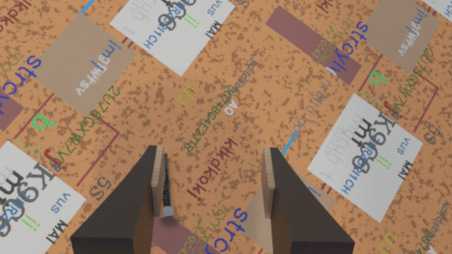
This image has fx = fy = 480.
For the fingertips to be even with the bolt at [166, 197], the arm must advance seven centimetres.
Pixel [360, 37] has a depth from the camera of thirty-three centimetres.
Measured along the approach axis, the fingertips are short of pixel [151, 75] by thirteen centimetres.
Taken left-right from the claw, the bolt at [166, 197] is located three centimetres to the left.
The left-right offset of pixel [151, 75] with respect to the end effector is four centimetres to the left.
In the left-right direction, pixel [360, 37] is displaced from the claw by ten centimetres to the right.
